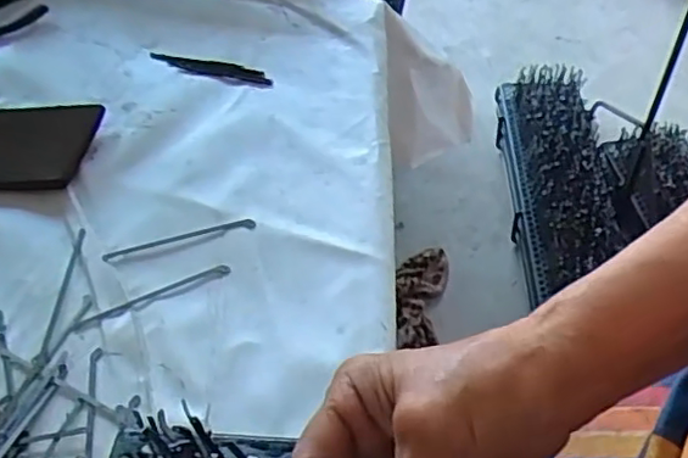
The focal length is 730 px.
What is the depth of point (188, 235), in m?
0.539
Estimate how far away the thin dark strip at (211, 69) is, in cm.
66.9
